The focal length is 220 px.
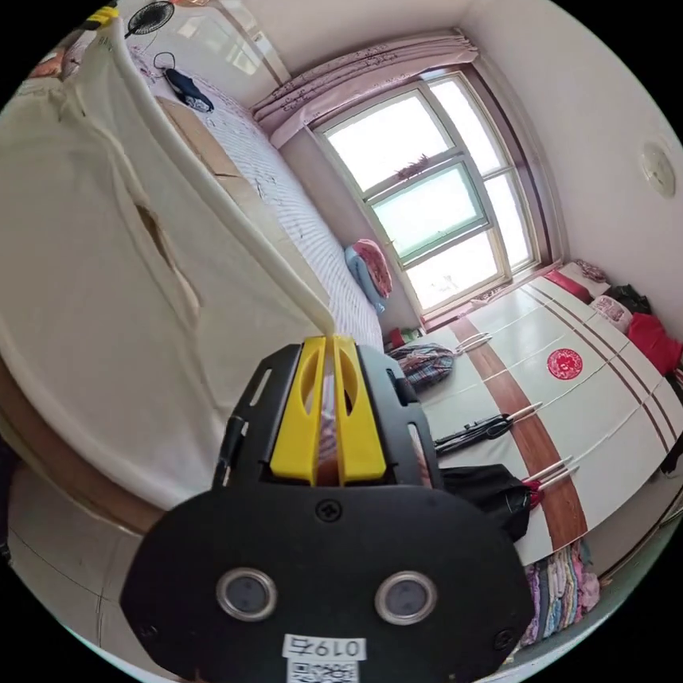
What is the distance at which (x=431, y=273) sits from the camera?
11.991ft

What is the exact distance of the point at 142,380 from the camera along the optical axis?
0.295 metres

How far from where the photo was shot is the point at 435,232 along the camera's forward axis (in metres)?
3.295

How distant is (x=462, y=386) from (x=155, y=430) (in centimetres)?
285.7

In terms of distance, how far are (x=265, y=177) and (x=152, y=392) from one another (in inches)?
72.89

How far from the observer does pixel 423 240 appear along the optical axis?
133.04 inches

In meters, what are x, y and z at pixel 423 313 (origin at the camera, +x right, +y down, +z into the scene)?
(1.543, -0.526, 4.037)

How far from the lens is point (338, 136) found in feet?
8.012

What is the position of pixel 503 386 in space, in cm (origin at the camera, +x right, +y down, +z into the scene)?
(183.0, 50.9, 211.8)

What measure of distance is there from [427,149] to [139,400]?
4.111m

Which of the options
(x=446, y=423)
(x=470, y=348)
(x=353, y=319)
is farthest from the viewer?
(x=470, y=348)

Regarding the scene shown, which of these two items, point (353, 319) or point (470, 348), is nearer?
point (353, 319)

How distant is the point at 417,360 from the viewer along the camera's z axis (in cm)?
281.3

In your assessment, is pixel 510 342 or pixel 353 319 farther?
pixel 510 342

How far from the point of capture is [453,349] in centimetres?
298.6

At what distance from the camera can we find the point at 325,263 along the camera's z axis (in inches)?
74.21

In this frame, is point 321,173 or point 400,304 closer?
point 321,173

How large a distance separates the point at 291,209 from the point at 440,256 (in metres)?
2.798

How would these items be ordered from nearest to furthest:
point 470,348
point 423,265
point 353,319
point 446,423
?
point 353,319 < point 446,423 < point 470,348 < point 423,265

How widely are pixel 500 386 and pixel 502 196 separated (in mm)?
3158

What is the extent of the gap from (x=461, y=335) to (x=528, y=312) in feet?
3.594

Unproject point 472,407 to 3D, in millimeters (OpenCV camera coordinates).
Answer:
(1458, 736, 2184)

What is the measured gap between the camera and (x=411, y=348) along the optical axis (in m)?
3.150
